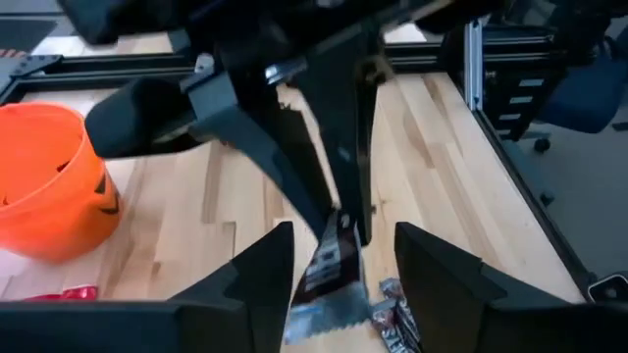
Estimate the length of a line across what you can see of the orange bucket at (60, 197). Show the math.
True span: about 16.4 cm
Edges: (60, 106), (60, 261)
Apparent span = 261 - 106 = 155 px
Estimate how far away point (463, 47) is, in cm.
52.3
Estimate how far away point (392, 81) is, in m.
0.554
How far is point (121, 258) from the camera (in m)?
0.346
